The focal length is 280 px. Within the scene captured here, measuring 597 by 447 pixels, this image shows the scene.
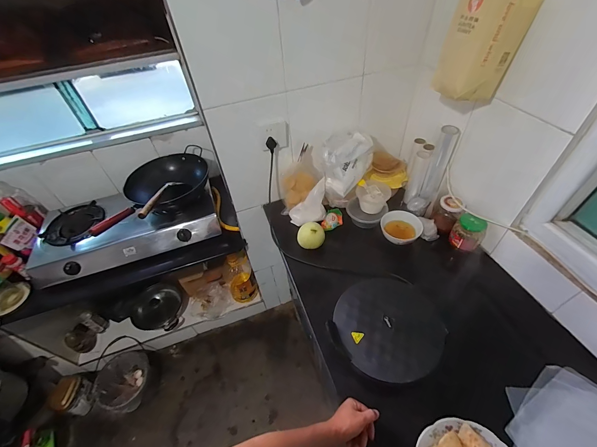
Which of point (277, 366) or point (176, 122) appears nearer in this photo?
point (176, 122)

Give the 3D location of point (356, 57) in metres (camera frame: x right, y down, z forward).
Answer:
(0.176, -0.503, 0.849)

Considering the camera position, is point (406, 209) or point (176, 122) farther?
point (176, 122)

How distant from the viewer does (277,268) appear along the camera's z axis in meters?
1.455

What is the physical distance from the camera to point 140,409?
1418mm

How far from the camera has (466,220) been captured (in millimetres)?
839

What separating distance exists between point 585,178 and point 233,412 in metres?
1.608

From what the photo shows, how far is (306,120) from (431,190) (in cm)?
50.1

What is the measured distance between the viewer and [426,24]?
2.752 feet

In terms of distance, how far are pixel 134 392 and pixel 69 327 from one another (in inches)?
18.73

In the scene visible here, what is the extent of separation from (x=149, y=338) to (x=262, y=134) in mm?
1351

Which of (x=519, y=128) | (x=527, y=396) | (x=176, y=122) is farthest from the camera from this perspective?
(x=176, y=122)

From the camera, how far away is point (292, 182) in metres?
1.004

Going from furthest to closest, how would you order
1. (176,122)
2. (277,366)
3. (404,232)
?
(277,366)
(176,122)
(404,232)

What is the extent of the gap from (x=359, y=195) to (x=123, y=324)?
153.9 centimetres

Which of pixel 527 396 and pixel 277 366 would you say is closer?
pixel 527 396

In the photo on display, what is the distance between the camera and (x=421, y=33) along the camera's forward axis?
851 millimetres

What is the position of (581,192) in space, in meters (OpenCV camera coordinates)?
(0.635, -0.069, 0.628)

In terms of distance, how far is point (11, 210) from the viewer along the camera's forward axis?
127.2 cm

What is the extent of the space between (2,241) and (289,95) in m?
1.370

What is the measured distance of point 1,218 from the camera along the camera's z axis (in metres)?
1.243

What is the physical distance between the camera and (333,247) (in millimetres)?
1113

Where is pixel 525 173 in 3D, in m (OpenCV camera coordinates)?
(0.567, -0.124, 0.698)
